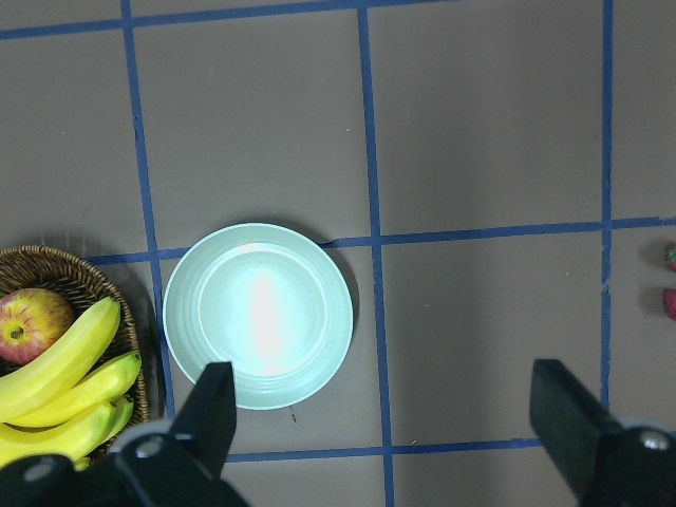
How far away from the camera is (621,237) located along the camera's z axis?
51.4cm

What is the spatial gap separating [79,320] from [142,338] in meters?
0.081

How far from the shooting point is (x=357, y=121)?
19.86 inches

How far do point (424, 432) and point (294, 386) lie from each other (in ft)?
0.506

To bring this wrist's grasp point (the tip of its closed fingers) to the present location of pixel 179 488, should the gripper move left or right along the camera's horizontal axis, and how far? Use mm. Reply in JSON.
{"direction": "left", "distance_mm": 39}

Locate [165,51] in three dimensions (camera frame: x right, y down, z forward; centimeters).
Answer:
(-18.4, -20.3, 50.0)

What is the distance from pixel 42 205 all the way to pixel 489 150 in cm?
47.3

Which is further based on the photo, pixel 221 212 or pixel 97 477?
pixel 221 212

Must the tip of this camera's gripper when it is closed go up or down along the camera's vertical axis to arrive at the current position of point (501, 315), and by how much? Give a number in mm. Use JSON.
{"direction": "down", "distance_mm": 29}

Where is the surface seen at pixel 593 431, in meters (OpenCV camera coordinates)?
(0.054, 0.039, 0.108)

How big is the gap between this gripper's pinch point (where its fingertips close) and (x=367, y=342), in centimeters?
38.1

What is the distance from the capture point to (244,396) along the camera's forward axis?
529 millimetres

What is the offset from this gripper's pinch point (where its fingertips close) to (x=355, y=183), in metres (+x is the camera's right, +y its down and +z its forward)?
(-0.002, -0.110, 0.354)

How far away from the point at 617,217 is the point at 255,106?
1.283 ft

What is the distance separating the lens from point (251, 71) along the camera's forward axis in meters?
0.500

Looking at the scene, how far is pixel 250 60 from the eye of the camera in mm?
499

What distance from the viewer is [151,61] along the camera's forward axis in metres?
0.501

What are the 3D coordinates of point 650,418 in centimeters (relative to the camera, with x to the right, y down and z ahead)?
(33.3, 18.4, 54.0)

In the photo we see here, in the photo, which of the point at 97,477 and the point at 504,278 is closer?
the point at 97,477

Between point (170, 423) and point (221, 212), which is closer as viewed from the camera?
point (170, 423)

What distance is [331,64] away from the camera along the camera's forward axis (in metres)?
0.498

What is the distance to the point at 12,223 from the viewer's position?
52.8 cm

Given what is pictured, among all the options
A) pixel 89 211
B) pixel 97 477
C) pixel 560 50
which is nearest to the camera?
pixel 97 477

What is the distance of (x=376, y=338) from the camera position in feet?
1.754

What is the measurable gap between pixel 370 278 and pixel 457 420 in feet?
0.614

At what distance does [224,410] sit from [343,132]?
409 millimetres

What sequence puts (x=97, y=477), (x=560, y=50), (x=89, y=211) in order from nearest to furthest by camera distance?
(x=97, y=477)
(x=560, y=50)
(x=89, y=211)
